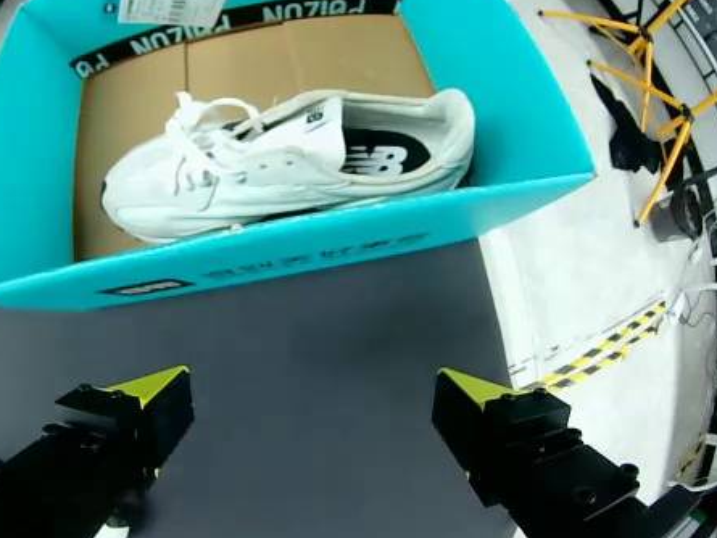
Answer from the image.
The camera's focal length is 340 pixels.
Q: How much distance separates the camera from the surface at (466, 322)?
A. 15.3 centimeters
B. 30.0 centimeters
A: B.
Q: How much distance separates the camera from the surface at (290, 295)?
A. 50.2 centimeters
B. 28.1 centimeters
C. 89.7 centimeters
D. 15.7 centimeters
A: B.
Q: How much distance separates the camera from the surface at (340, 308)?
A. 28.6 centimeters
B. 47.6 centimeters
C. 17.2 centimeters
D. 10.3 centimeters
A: A.
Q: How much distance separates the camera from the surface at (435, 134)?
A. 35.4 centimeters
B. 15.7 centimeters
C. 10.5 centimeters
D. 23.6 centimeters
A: D.
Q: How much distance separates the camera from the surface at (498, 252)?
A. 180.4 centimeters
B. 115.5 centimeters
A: B.
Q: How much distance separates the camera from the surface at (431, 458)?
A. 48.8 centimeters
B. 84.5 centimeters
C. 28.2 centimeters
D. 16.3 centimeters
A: C.
